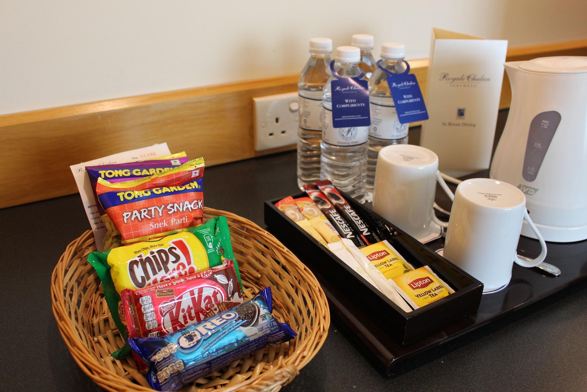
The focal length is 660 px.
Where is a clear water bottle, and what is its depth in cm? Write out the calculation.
Position in the image: (383, 111)
Endpoints: (371, 200), (392, 42)
Size in pixels = sqrt((392 - 371)^2 + (200 - 42)^2) = 159 px
Physical size: about 20.4 cm
Distance from the camera = focal length * physical size / size in pixels = 660 * 20.4 / 159 = 84.7 cm
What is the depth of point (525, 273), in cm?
73.1
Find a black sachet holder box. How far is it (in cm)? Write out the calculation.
Position in the image: (368, 296)
Endpoints: (266, 224), (461, 318)
Size in pixels = sqrt((461 - 266)^2 + (318 - 224)^2) = 216 px
Physical size: about 21.8 cm
Distance from the camera = focal length * physical size / size in pixels = 660 * 21.8 / 216 = 66.6 cm
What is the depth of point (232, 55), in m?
0.911
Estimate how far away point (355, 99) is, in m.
0.796
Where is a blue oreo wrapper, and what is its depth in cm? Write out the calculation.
Position in the image: (210, 342)
Endpoints: (149, 367), (286, 323)
Size in pixels = sqrt((286 - 149)^2 + (367 - 323)^2) = 144 px
Physical size: about 12.9 cm
Distance from the camera = focal length * physical size / size in pixels = 660 * 12.9 / 144 = 59.1 cm
